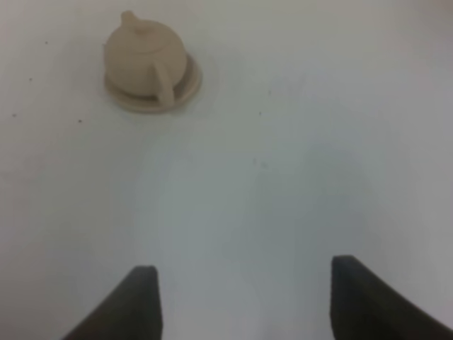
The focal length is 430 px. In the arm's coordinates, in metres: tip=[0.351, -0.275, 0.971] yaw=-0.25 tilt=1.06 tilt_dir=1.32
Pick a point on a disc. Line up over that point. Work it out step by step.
Disc: at (190, 86)
Going straight down, the gripper lands: below the picture
Gap right in the picture ~ -0.043 m
Gap up in the picture ~ 0.340 m
Picture right, in the arm's axes = (cos(yaw), sin(yaw)) = (cos(-0.25), sin(-0.25)) = (0.969, -0.247)
Picture up, in the arm's axes = (-sin(yaw), cos(yaw)) = (0.247, 0.969)
Move = gap right * picture right + gap up * picture up = -0.043 * (0.969, -0.247) + 0.340 * (0.247, 0.969) = (0.042, 0.340) m
New position = tip + move = (0.351, -0.275) + (0.042, 0.340) = (0.393, 0.065) m
Length of the move = sqrt(0.042**2 + 0.340**2) = 0.343 m
Lined up to begin with (within 0.02 m)? 0.343 >= 0.02, so no
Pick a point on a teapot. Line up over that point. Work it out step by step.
Teapot: at (144, 52)
Going straight down, the gripper lands: below the picture
Gap right in the picture ~ -0.085 m
Gap up in the picture ~ 0.319 m
Picture right, in the arm's axes = (cos(yaw), sin(yaw)) = (cos(-0.25), sin(-0.25)) = (0.969, -0.247)
Picture up, in the arm's axes = (-sin(yaw), cos(yaw)) = (0.247, 0.969)
Move = gap right * picture right + gap up * picture up = -0.085 * (0.969, -0.247) + 0.319 * (0.247, 0.969) = (-0.004, 0.330) m
New position = tip + move = (0.351, -0.275) + (-0.004, 0.330) = (0.347, 0.055) m
Length of the move = sqrt((-0.004)**2 + 0.330**2) = 0.330 m
Lined up to begin with (within 0.02 m)? 0.330 >= 0.02, so no
